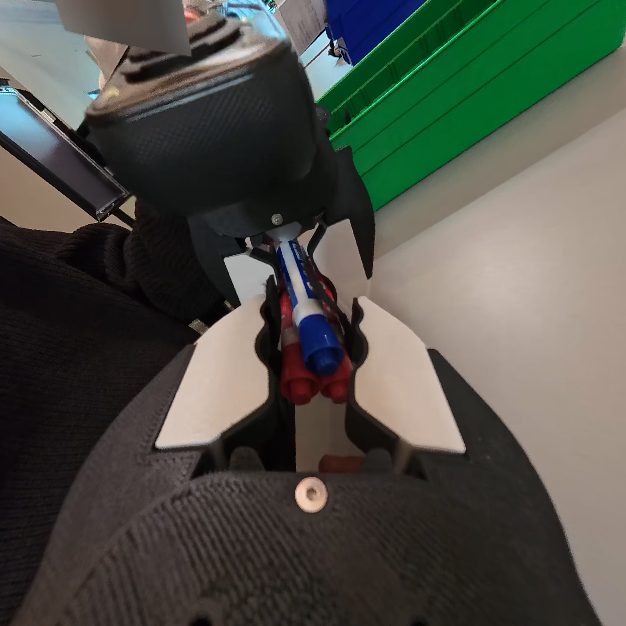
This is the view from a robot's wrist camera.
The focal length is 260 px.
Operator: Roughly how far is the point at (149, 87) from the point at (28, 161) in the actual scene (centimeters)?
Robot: 82.2 centimetres
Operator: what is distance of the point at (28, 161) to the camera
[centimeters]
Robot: 55.8 centimetres
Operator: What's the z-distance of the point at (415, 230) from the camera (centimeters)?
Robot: 26.8 centimetres
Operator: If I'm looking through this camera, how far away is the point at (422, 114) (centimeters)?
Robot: 25.5 centimetres
